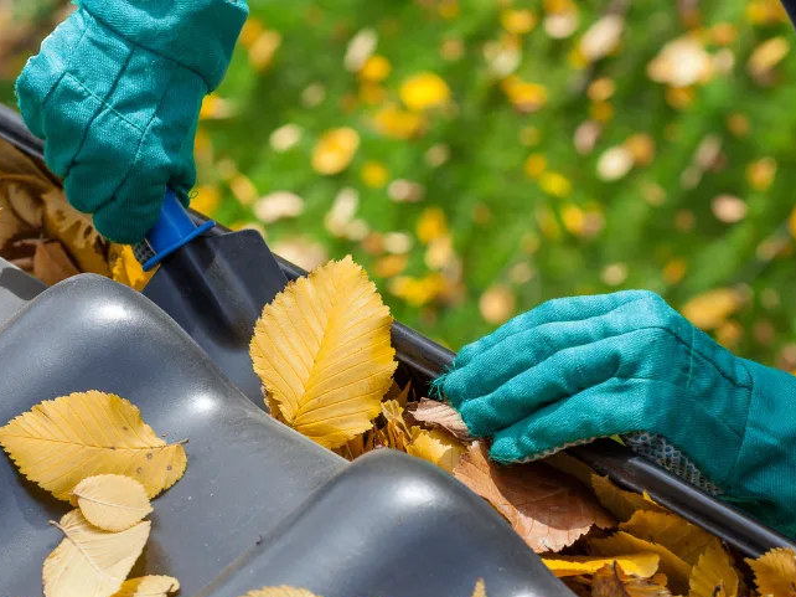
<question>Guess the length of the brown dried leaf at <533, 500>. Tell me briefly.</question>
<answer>around 0.103m</answer>
